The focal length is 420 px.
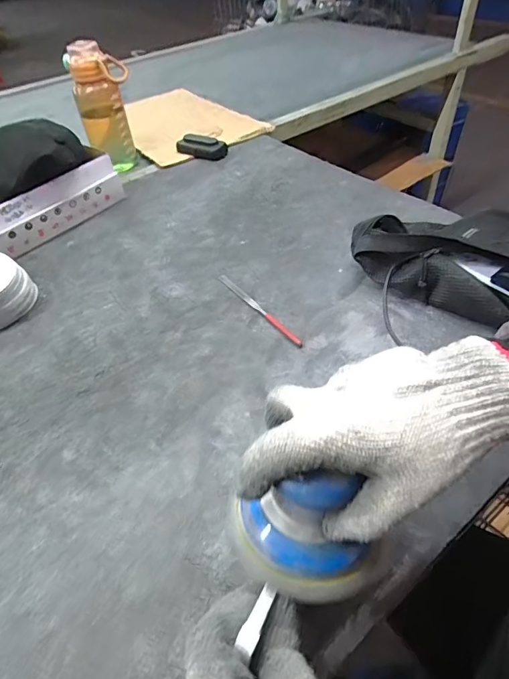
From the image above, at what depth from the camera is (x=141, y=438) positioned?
431mm

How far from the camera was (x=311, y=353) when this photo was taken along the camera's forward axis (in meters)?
0.500

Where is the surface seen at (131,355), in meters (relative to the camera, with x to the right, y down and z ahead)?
(-0.150, 0.019, 0.514)

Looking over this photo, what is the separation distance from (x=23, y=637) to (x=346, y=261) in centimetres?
54.8

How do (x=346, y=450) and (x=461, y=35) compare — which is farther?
(x=461, y=35)

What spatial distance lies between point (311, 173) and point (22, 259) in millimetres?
532

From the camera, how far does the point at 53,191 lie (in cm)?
68.1

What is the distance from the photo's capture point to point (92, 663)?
0.303m

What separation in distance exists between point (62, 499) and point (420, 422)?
331 mm

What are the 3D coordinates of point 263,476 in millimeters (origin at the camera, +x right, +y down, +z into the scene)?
(5, 82, 250)

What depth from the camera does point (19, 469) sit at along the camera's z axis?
1.369ft

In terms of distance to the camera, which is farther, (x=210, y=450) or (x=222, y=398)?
(x=222, y=398)

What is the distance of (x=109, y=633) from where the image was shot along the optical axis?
0.315 m

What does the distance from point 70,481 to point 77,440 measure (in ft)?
0.147

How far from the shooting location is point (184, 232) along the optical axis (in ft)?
2.278

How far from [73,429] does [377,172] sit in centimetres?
181.3

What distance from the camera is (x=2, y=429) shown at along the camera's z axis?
0.451 metres

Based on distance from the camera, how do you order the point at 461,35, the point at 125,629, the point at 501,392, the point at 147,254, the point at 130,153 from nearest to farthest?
1. the point at 501,392
2. the point at 125,629
3. the point at 147,254
4. the point at 130,153
5. the point at 461,35

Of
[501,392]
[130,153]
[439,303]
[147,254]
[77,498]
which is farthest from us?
[130,153]

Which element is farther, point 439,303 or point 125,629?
point 439,303

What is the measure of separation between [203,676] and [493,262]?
1.643 ft

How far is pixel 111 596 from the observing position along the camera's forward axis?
1.090ft

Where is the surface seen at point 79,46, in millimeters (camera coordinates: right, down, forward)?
(-318, -532, 763)
